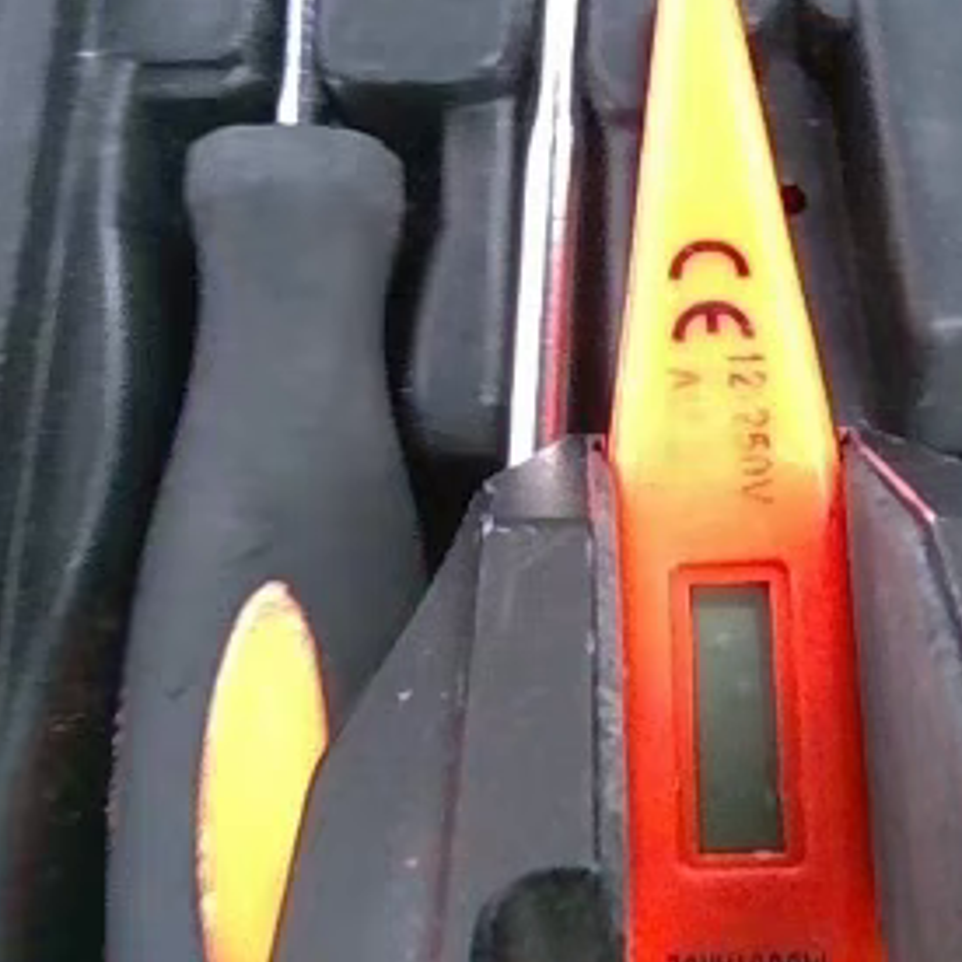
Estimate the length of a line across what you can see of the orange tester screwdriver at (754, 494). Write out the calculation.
Physical size ≈ 1.5 cm
Edges: (621, 497), (841, 493)
Size in pixels = √((841 − 621)² + (497 − 493)²) = 220 px
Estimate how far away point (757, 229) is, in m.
0.099
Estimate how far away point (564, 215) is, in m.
0.112
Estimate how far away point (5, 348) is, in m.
0.100
